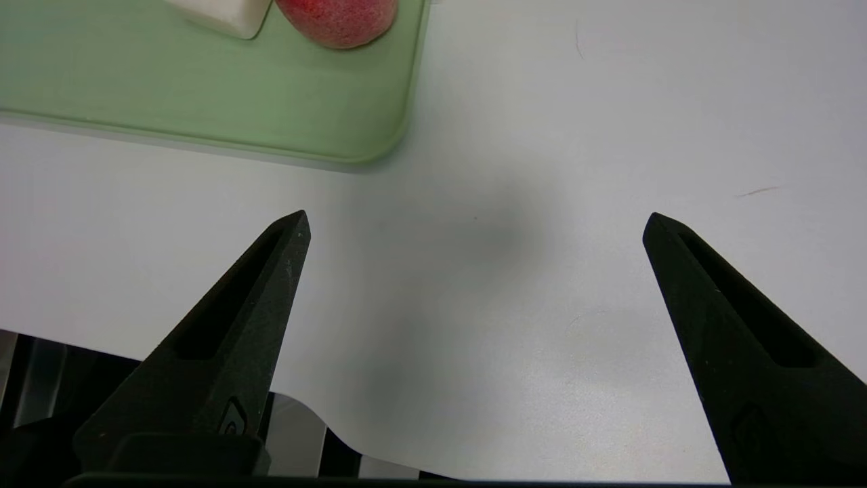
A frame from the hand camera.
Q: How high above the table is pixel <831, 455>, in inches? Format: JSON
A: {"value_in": 7.5}
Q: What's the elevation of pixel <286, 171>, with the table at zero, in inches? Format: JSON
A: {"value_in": 0.0}
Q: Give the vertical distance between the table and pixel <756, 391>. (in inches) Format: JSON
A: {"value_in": 7.0}
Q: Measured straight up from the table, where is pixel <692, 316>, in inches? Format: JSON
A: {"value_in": 6.2}
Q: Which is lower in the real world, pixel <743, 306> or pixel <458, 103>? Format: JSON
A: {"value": "pixel <458, 103>"}
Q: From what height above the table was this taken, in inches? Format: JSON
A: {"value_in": 10.1}
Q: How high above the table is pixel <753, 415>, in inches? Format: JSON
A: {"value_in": 7.0}
